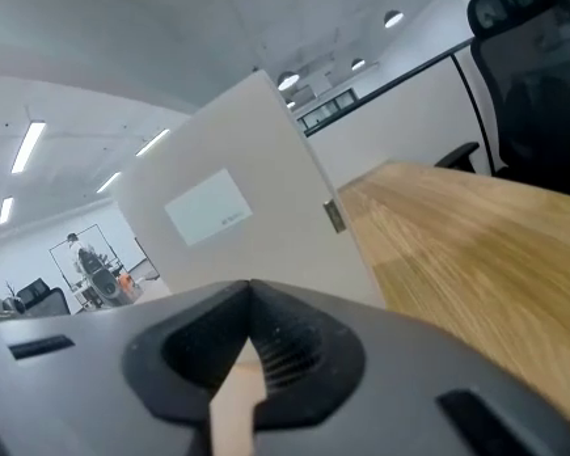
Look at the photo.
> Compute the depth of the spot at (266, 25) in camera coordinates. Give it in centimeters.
roughly 252.4 cm
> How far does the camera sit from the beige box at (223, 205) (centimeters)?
roughly 19.4 cm
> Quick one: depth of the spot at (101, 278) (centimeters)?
roughly 210.1 cm
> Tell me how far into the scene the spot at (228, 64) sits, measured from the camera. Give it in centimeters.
roughly 310.8 cm
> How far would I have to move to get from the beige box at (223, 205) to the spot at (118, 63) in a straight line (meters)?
roughly 1.923 m
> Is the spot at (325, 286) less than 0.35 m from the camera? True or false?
true
